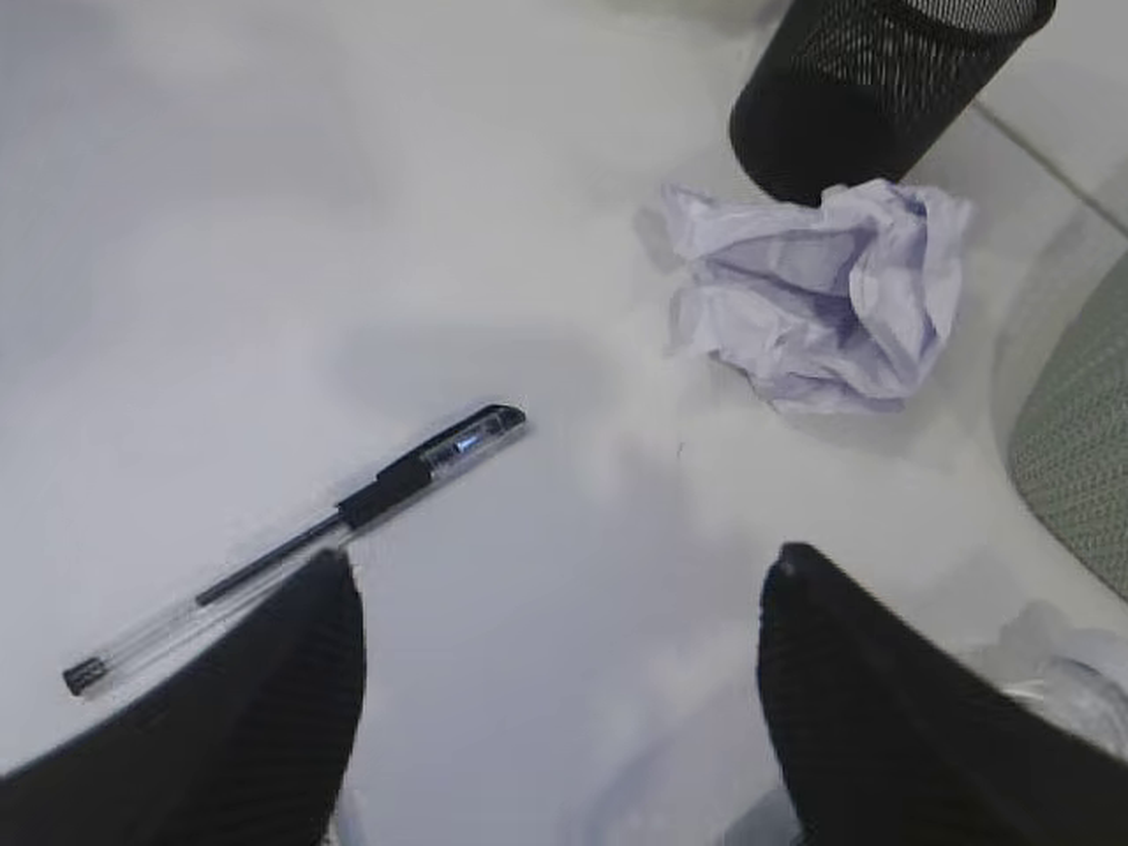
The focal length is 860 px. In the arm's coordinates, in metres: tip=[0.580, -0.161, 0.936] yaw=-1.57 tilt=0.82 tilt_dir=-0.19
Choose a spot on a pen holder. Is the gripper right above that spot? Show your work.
Pen holder: at (882, 80)
Where the gripper would land: (447, 656)
Error right in the picture ≈ 0.140 m
Error up in the picture ≈ 0.192 m
Picture right, in the arm's axes = (cos(yaw), sin(yaw)) = (cos(-1.57), sin(-1.57)) = (0.001, -1.000)
Picture up, in the arm's axes = (-sin(yaw), cos(yaw)) = (1.000, 0.001)
Move = error right × picture right + error up × picture up = 0.140 × (0.001, -1.000) + 0.192 × (1.000, 0.001) = (0.192, -0.140) m
Target = tip + move = (0.580, -0.161) + (0.192, -0.140) = (0.772, -0.301) m
Distance to move = √(0.192² + (-0.140)²) = 0.238 m
Lined up (within 0.02 m)? 0.238 ≥ 0.02, so no
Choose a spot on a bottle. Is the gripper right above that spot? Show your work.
Bottle: at (1058, 654)
Where the gripper would land: (447, 656)
Error right in the picture ≈ 0.195 m
Error up in the picture ≈ 0.000 m
Picture right, in the arm's axes = (cos(yaw), sin(yaw)) = (cos(-1.57), sin(-1.57)) = (0.001, -1.000)
Picture up, in the arm's axes = (-sin(yaw), cos(yaw)) = (1.000, 0.001)
Move = error right × picture right + error up × picture up = 0.195 × (0.001, -1.000) + 0.000 × (1.000, 0.001) = (0.000, -0.195) m
Target = tip + move = (0.580, -0.161) + (0.000, -0.195) = (0.580, -0.356) m
Distance to move = √(0.000² + (-0.195)²) = 0.195 m
Lined up (within 0.02 m)? 0.195 ≥ 0.02, so no
